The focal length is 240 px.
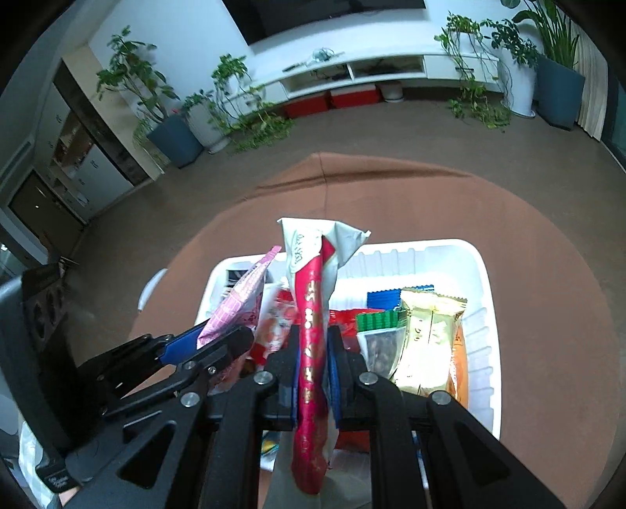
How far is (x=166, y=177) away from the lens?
7.030 feet

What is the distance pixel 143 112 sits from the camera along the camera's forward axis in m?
1.598

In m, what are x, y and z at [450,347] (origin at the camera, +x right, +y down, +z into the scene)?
(0.091, 0.050, 0.135)

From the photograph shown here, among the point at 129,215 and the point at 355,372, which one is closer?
the point at 355,372

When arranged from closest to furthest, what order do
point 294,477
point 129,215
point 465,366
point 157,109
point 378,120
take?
point 294,477, point 465,366, point 378,120, point 157,109, point 129,215

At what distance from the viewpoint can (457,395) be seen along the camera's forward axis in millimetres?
130

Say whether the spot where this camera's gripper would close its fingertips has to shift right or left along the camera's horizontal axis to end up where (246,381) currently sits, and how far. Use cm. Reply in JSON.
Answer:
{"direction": "left", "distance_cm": 2.4}

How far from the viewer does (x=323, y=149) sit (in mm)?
1288

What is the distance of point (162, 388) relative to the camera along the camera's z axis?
0.073 metres

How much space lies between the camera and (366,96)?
139.7 centimetres

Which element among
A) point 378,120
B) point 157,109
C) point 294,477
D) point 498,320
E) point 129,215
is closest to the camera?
point 294,477

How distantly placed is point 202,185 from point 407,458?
6.429 ft

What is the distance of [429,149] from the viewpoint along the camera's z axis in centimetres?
102.0

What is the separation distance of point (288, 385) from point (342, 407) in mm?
20

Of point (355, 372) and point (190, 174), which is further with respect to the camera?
point (190, 174)

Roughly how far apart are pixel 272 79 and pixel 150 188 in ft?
6.339

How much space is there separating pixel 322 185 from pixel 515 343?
1.000 ft

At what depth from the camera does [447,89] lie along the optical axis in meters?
1.210

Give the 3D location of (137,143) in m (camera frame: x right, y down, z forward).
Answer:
(-2.032, -1.483, 1.901)

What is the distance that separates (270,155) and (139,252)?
1268 mm

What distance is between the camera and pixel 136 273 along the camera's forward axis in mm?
1424

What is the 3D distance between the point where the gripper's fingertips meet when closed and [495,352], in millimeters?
134

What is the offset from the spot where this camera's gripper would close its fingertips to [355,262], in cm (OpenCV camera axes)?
(3.7, -4.5, 9.3)

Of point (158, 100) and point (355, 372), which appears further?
point (158, 100)

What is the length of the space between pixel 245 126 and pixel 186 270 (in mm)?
1797

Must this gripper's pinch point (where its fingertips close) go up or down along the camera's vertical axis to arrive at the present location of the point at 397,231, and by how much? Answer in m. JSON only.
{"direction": "up", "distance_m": 0.081}

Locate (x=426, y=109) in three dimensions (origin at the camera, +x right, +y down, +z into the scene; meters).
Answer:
(0.761, -1.103, 1.223)
